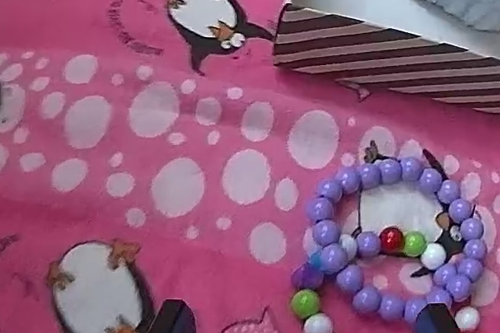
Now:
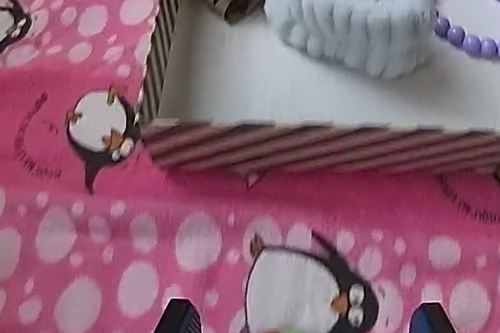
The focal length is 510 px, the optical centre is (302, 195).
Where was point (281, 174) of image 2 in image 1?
[390, 93]
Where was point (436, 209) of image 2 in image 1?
out of view
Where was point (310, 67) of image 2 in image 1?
[414, 5]
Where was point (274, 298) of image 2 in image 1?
[385, 206]
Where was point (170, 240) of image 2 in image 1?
[284, 134]
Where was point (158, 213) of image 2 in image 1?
[275, 105]
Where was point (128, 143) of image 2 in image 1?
[239, 37]
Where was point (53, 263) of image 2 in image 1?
[149, 139]
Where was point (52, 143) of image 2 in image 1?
[151, 22]
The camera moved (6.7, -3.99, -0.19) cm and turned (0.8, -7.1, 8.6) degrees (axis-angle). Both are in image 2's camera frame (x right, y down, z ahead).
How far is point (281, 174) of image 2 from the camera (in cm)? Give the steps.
Match in image 1: (390, 93)
Lens distortion: small
With the camera's turn undone = (390, 93) rotated by (-0.8, 7.1, -8.6) degrees = (440, 81)
Shift in x = 440 − 281 = 159 px
Pixels from centre = 440 − 302 = 138 px
Depth = (focal length × move right − pixels from centre × move ahead) / shift = (510 × 6.7 − 138 × (-0.19)) / 159 = (3417 − (-26.22)) / 159 = 3443.22 / 159 = 21.7 cm
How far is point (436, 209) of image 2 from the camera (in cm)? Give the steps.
Match in image 1: out of view, so can't triangulate
Depth by eye ≈ 20.9 cm
